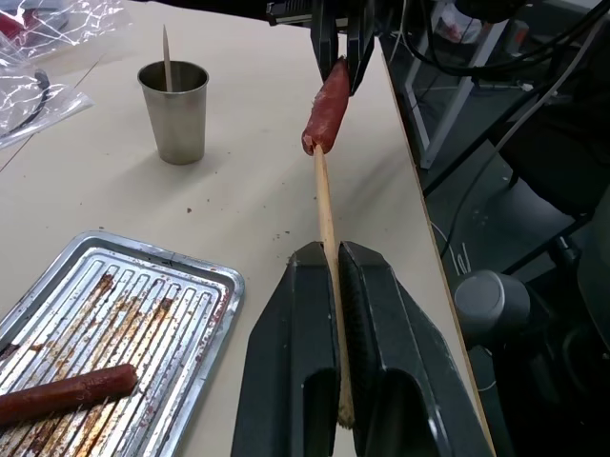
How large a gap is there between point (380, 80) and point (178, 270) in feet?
1.383

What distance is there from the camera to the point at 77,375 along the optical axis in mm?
210

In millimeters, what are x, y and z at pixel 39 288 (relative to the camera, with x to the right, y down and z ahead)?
(-181, 39, 255)

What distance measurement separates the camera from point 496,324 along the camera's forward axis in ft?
1.411

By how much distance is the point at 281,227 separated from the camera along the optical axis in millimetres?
328

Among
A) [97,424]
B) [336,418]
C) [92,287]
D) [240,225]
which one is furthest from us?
[240,225]

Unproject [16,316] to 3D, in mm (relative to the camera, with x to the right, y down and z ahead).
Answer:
(-185, 55, 240)

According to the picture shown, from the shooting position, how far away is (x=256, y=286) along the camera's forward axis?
278 millimetres

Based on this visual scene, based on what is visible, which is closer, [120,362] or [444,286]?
[120,362]

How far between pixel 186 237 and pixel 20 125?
23.1cm

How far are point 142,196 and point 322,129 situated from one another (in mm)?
232

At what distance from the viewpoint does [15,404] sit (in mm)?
199

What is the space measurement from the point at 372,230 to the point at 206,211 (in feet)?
0.489

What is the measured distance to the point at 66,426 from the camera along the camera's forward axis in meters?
0.204

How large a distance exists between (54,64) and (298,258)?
1.762 ft

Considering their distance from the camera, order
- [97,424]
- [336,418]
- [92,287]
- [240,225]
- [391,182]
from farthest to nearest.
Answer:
[391,182] > [240,225] > [92,287] > [97,424] > [336,418]

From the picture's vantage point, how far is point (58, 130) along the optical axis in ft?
1.257

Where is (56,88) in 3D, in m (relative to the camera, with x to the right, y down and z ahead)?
(-0.277, -0.164, 0.419)

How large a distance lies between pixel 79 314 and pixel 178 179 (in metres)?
0.155

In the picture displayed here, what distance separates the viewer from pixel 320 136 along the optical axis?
15.7 cm

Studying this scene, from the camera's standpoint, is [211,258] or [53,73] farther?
[53,73]

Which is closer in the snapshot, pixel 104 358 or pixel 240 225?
pixel 104 358

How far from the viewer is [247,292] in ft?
0.893
